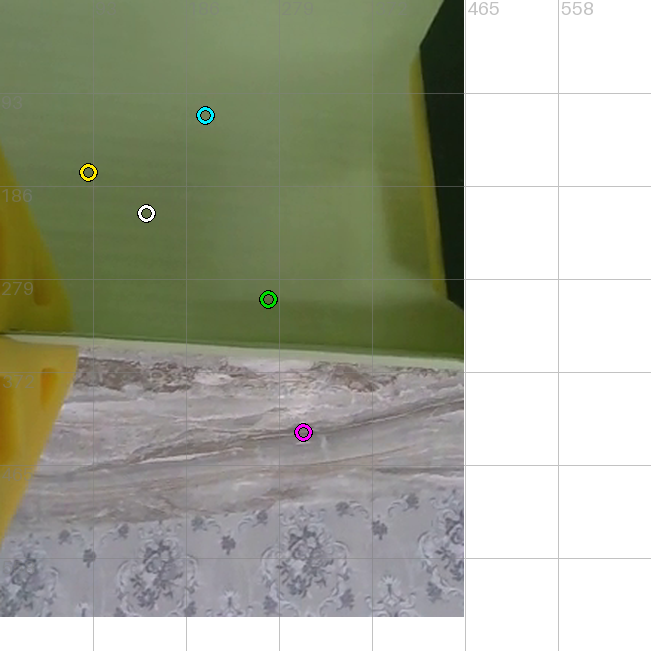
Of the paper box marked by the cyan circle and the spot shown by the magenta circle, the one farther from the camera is the spot shown by the magenta circle.
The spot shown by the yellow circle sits 0.121 metres from the camera.
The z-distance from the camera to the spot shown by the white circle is 0.121 metres.
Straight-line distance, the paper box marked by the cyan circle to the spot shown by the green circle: 0.040 metres.
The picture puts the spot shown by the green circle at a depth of 0.120 metres.
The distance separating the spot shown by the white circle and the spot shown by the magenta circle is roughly 0.228 metres.
